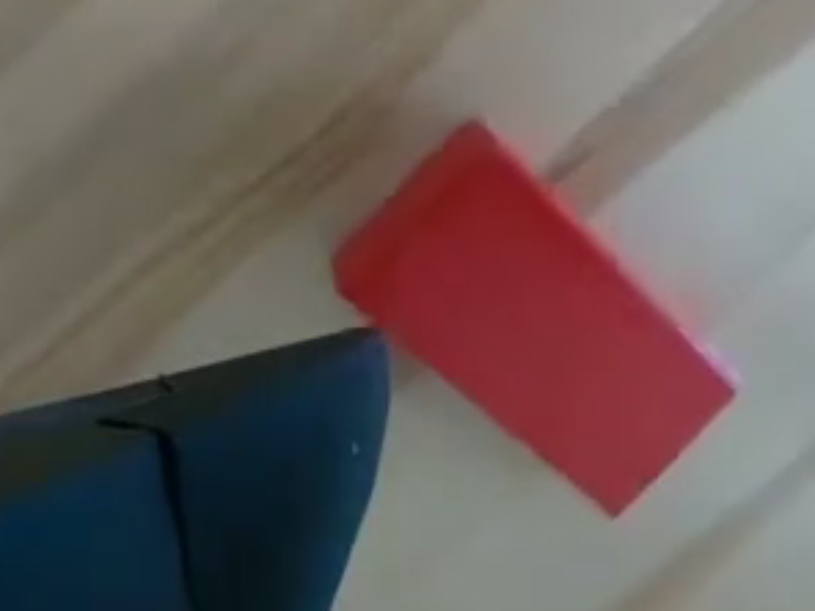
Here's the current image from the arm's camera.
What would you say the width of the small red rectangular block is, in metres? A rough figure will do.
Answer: 0.03 metres
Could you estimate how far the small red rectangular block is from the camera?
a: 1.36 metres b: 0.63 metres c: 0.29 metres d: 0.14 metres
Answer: d
